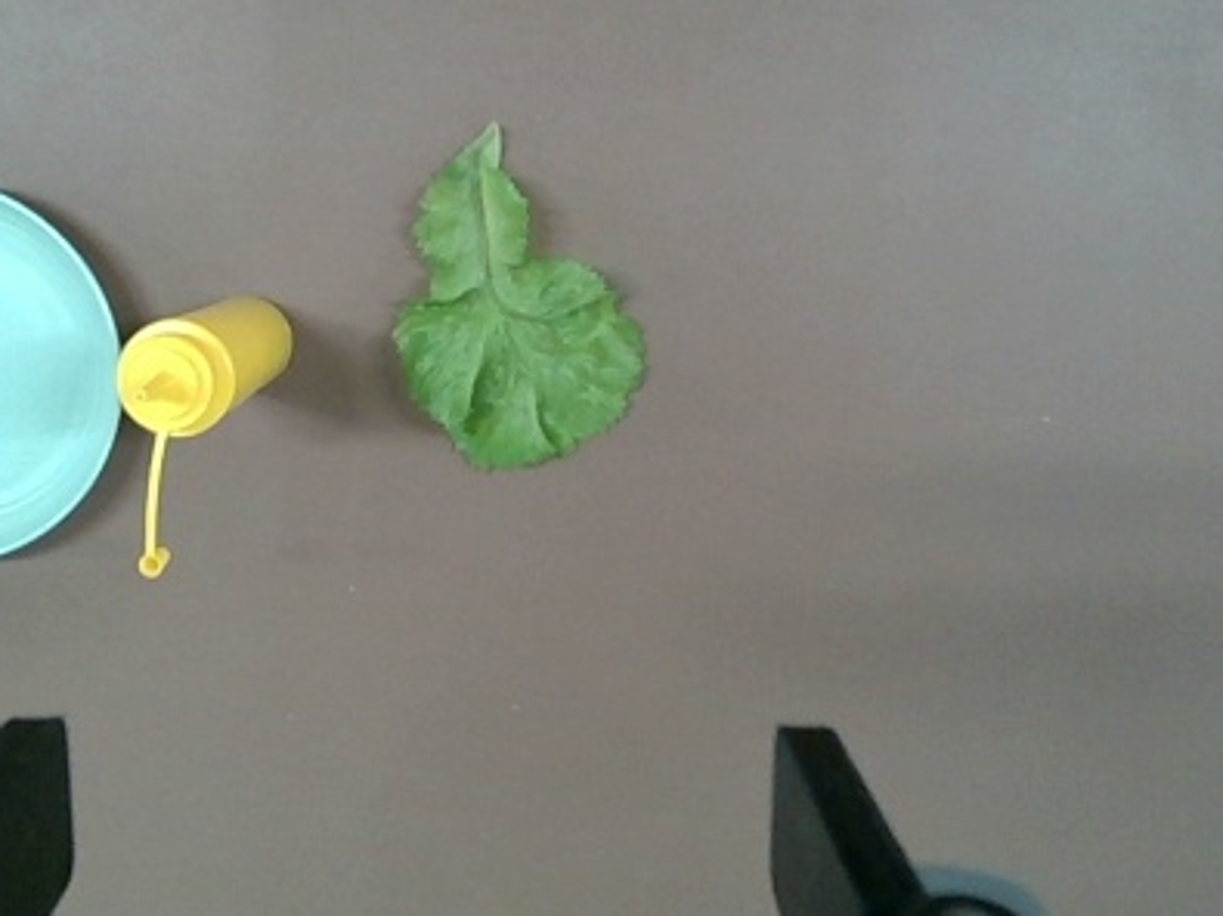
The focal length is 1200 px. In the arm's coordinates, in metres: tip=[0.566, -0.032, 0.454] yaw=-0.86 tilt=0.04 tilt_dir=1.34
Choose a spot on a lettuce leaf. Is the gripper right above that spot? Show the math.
Lettuce leaf: at (521, 345)
Where the gripper would land: (505, 364)
Error right in the image ≈ 0.008 m
Error up in the image ≈ 0.010 m
Image right, in the arm's axes = (cos(yaw), sin(yaw)) = (cos(-0.86), sin(-0.86)) = (0.652, -0.758)
Image up, in the arm's axes = (-sin(yaw), cos(yaw)) = (0.758, 0.652)
Move = error right · image right + error up · image up = 0.008 · (0.652, -0.758) + 0.010 · (0.758, 0.652) = (0.013, 0.000) m
Goal = tip + move = (0.566, -0.032) + (0.013, 0.000) = (0.579, -0.032) m
Length of the move = √(0.013² + 0.000²) = 0.013 m
Lined up (within 0.02 m)? 0.013 < 0.02, so yes
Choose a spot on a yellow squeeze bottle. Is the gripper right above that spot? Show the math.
Yellow squeeze bottle: at (190, 366)
Where the gripper would land: (505, 364)
Error right in the image ≈ -0.119 m
Error up in the image ≈ 0.017 m
Image right, in the arm's axes = (cos(yaw), sin(yaw)) = (cos(-0.86), sin(-0.86)) = (0.652, -0.758)
Image up, in the arm's axes = (-sin(yaw), cos(yaw)) = (0.758, 0.652)
Move = error right · image right + error up · image up = -0.119 · (0.652, -0.758) + 0.017 · (0.758, 0.652) = (-0.065, 0.101) m
Goal = tip + move = (0.566, -0.032) + (-0.065, 0.101) = (0.501, 0.069) m
Length of the move = √((-0.065)² + 0.101²) = 0.120 m
Lined up (within 0.02 m)? 0.120 ≥ 0.02, so no
